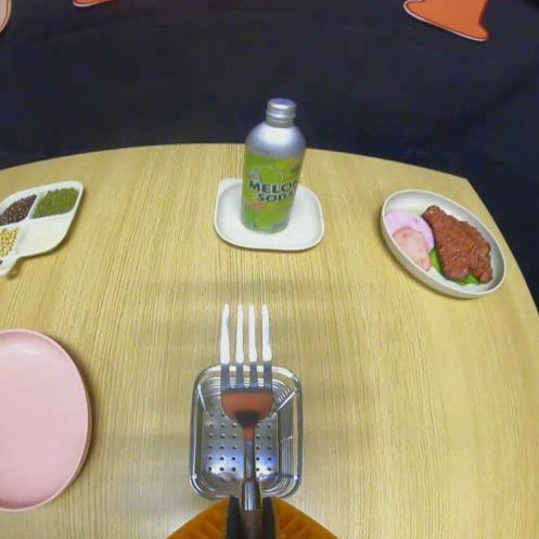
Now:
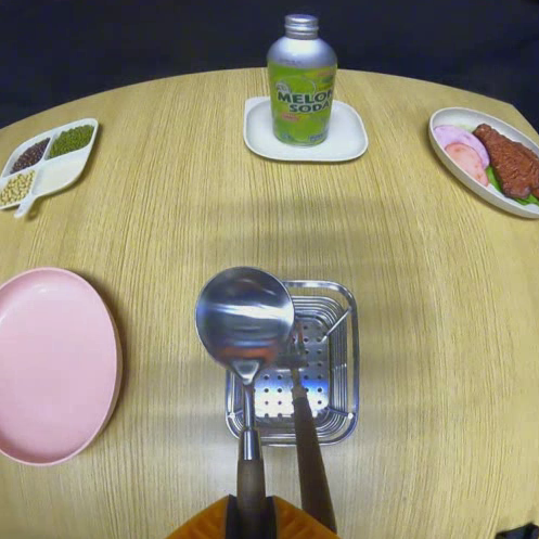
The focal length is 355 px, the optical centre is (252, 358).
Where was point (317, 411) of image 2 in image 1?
[266, 476]
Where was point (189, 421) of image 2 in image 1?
[149, 484]
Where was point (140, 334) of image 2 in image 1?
[108, 404]
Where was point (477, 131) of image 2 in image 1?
[426, 214]
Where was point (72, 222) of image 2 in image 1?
[50, 288]
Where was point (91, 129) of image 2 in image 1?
[76, 193]
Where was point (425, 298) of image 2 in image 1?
[365, 377]
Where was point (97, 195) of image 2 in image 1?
[75, 264]
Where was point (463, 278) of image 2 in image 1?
[400, 357]
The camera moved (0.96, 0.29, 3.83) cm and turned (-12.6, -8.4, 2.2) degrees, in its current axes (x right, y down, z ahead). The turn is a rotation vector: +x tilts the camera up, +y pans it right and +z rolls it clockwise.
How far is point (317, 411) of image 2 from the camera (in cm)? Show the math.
In image 1: (266, 476)
Lens distortion: too large to triangulate
Depth ~ 28.4 cm
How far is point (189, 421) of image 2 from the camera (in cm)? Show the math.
In image 1: (149, 484)
Lens distortion: too large to triangulate
Depth ~ 29.5 cm
